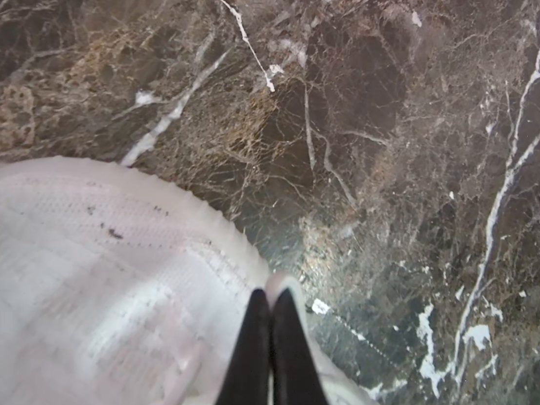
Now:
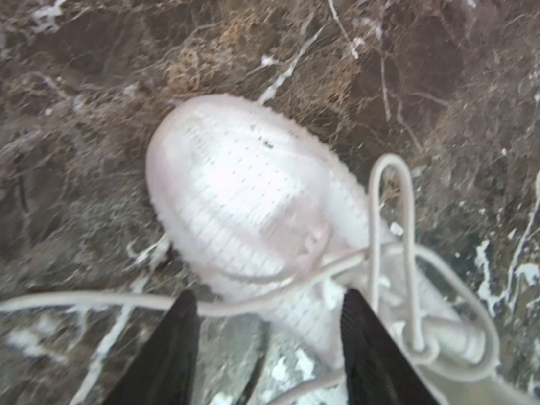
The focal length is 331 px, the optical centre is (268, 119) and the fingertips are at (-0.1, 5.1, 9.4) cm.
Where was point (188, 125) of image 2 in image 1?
out of view
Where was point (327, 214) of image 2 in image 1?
[203, 328]
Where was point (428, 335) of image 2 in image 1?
out of view
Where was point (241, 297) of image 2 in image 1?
out of view
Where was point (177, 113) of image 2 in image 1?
out of view
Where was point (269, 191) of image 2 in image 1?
[115, 300]
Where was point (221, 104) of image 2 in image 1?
[40, 177]
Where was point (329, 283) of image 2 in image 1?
out of view
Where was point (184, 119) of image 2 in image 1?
out of view
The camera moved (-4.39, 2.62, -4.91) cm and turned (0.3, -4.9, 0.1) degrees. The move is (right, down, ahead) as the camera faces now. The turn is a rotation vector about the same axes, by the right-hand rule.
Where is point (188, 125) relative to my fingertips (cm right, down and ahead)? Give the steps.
Same point in image 1: out of view, so can't triangulate
Depth: about 15.5 cm
Right of the camera = (x - centre x) * depth / focal length = (188 - 268) * 15.5 / 331 = -3.7 cm
Down from the camera = (y - centre y) * depth / focal length = (125 - 119) * 15.5 / 331 = 0.3 cm
Offset = (right, down, depth) - fingertips = (-3.7, 0.3, 15.5) - (-0.1, 5.1, 9.4) = (-3.6, -4.8, 6.1) cm
Between the fingers? no
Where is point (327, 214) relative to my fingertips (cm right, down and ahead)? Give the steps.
Same point in image 1: (203, 328)
Lens distortion: small
Corrected for the turn = (203, 328) rotated by (-0.3, 4.9, -0.1) degrees = (232, 328)
Disparity in y = 328 - 214 = 114 px
Pixels from centre = 328 - 119 = 209 px
Depth = (focal length * move down - pixels from centre * move ahead) / disparity = (331 * 2.62 - 209 * (-4.91)) / 114 = (867.22 - (-1026.19)) / 114 = 1893.41 / 114 = 16.6 cm
Right of the camera: about 3.0 cm
Down from the camera: about 4.5 cm
Offset = (right, down, depth) - fingertips = (3.0, 4.5, 16.6) - (-0.1, 5.1, 9.4) = (3.1, -0.6, 7.2) cm
Between the fingers? no
